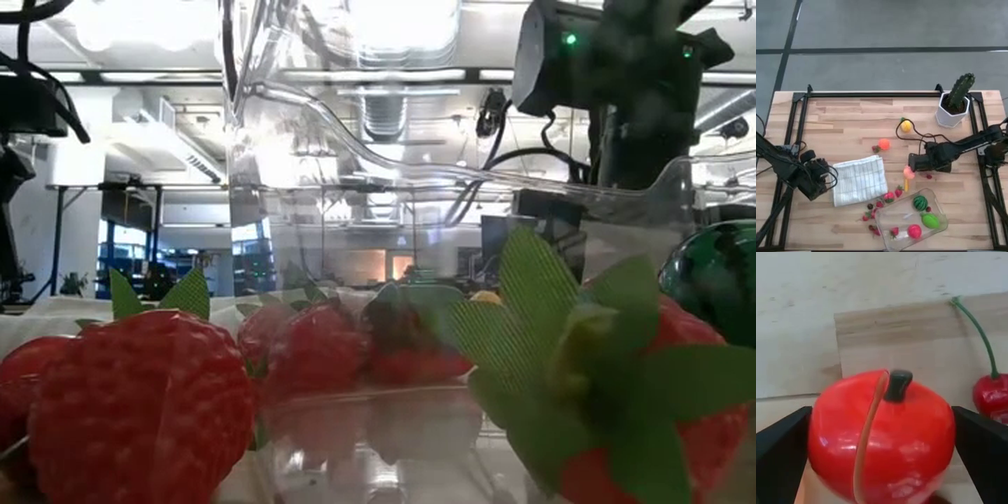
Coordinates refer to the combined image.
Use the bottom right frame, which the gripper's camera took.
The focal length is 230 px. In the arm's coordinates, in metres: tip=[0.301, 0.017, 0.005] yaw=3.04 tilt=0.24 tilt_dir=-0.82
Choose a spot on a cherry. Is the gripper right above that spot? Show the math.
Cherry: at (1002, 396)
Spot straight below the gripper: (888, 415)
Gap right in the picture: about 0.049 m
Gap up in the picture: about 0.012 m
Picture right, in the arm's axes = (cos(yaw), sin(yaw)) = (cos(3.04), sin(3.04)) = (-0.995, 0.101)
Picture up, in the arm's axes = (-sin(yaw), cos(yaw)) = (-0.101, -0.995)
Move = gap right * picture right + gap up * picture up = 0.049 * (-0.995, 0.101) + 0.012 * (-0.101, -0.995) = (-0.050, -0.007) m
Target = tip + move = (0.301, 0.017) + (-0.050, -0.007) = (0.251, 0.010) m
Distance to move = sqrt((-0.050)^2 + (-0.007)^2) = 0.050 m
Lined up (within 0.02 m)? 0.050 >= 0.02, so no
